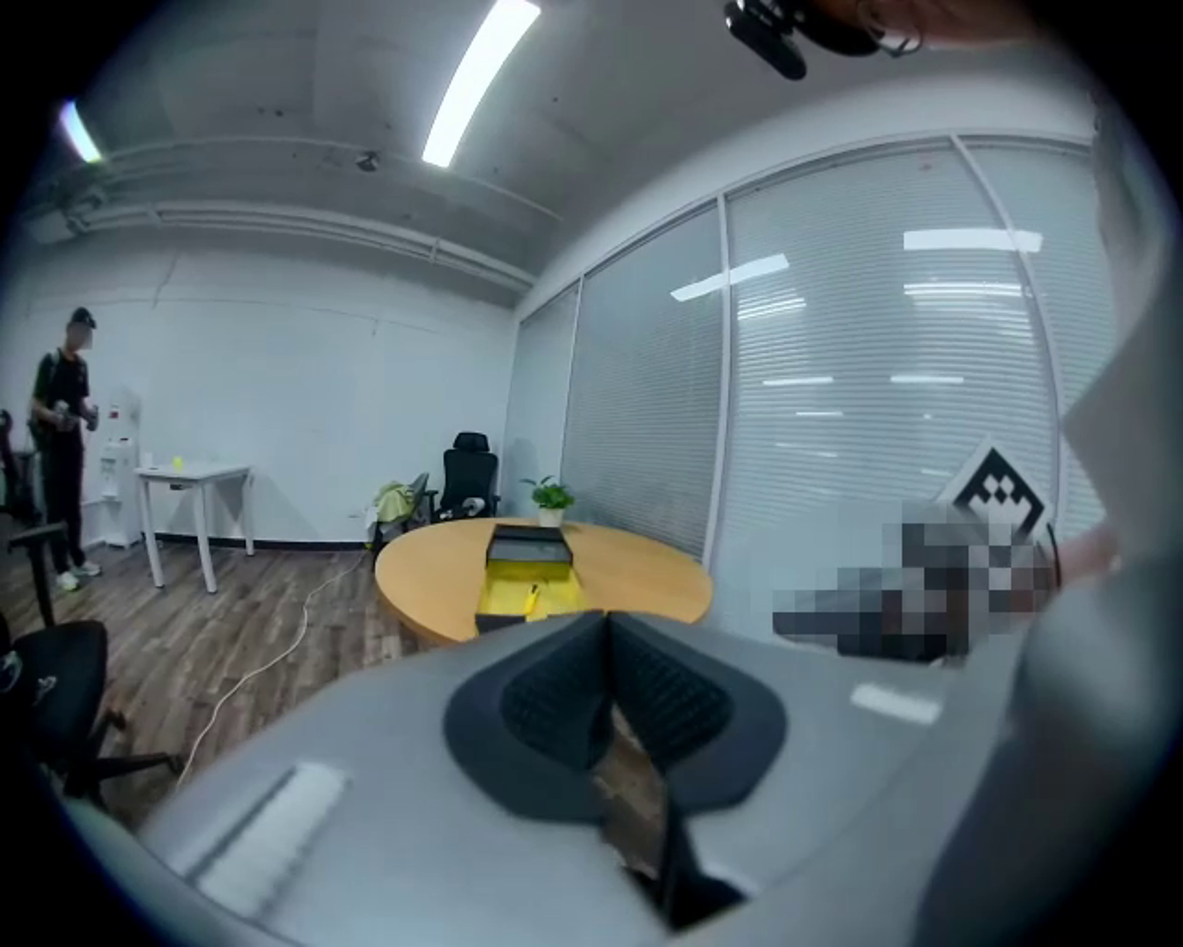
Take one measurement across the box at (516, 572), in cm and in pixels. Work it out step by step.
Actual span ≈ 20.7 cm
Opposite edges: (485, 580), (571, 560)
Apparent span = sqrt((571 - 485)^2 + (580 - 560)^2) = 88 px
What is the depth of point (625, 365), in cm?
142.3
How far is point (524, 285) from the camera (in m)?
2.460
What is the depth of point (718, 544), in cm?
98.5
